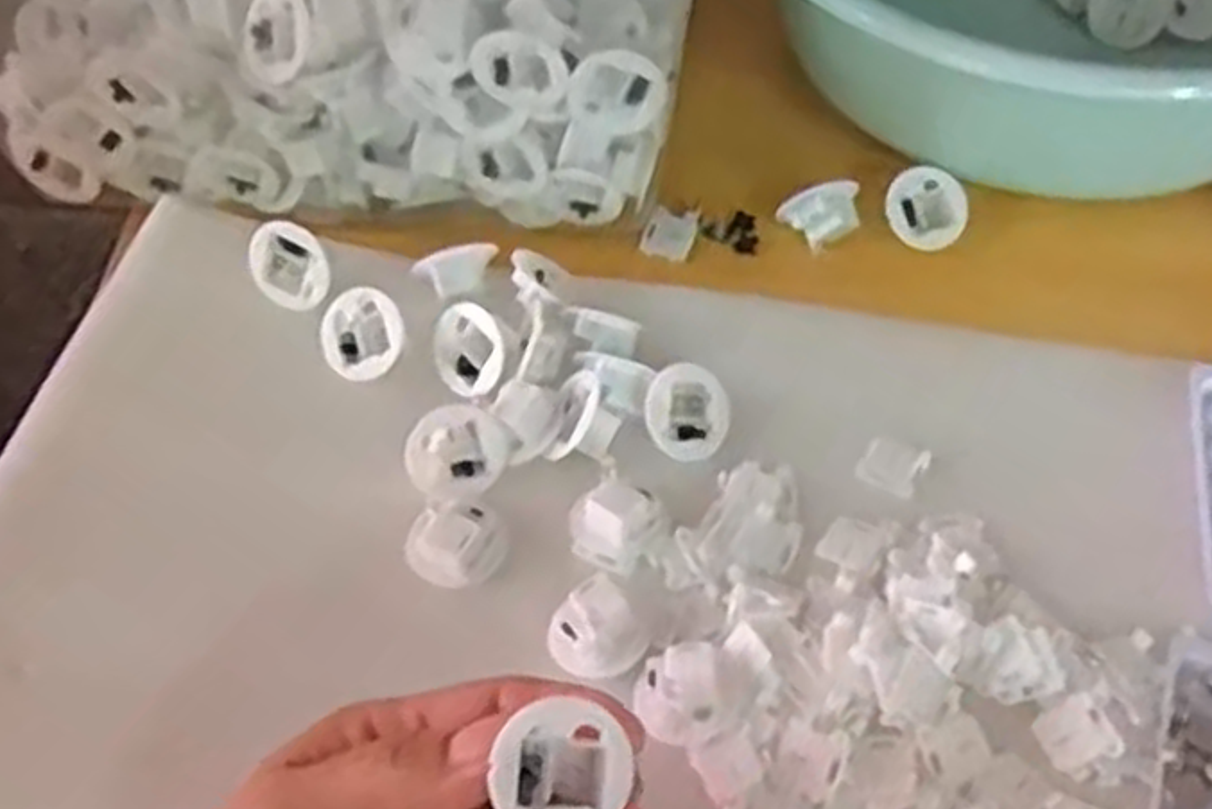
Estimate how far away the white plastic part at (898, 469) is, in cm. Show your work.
Opposite edges: (864, 448), (927, 473)
True size ≈ 2.3 cm
Size in the image = √((927 − 864)² + (473 − 448)²) = 68 px
Focal length ≈ 1210 px
Distance from the camera = focal length × true size ÷ size in the image = 1210 × 2.3 ÷ 68 = 40.9 cm
